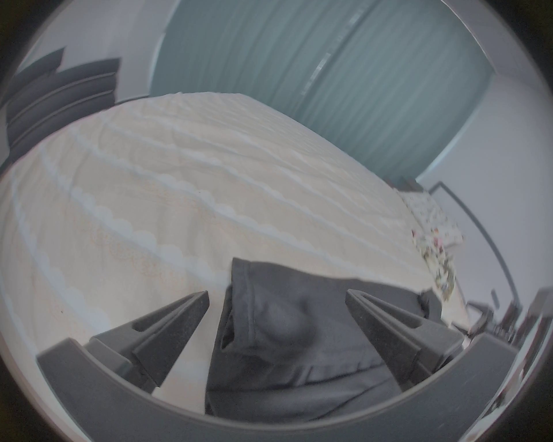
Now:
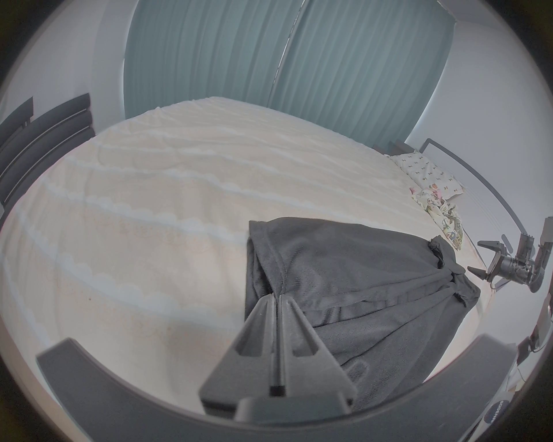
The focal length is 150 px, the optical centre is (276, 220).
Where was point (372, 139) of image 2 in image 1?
[385, 170]
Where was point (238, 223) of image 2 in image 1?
[223, 259]
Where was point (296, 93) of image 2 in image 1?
[321, 109]
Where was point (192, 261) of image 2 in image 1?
[164, 299]
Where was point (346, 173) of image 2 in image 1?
[353, 209]
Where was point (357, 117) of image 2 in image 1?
[375, 146]
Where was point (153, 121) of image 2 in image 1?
[169, 107]
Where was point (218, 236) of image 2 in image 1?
[197, 275]
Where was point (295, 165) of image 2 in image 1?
[303, 192]
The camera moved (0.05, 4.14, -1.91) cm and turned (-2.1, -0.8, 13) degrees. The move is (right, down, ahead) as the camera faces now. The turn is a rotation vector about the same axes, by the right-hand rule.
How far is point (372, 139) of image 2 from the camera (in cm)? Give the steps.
Same point in image 1: (385, 170)
Lens distortion: too large to triangulate
Depth ≈ 141.8 cm
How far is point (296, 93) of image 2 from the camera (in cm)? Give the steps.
Same point in image 1: (321, 109)
Lens distortion: too large to triangulate
Depth ≈ 112.1 cm
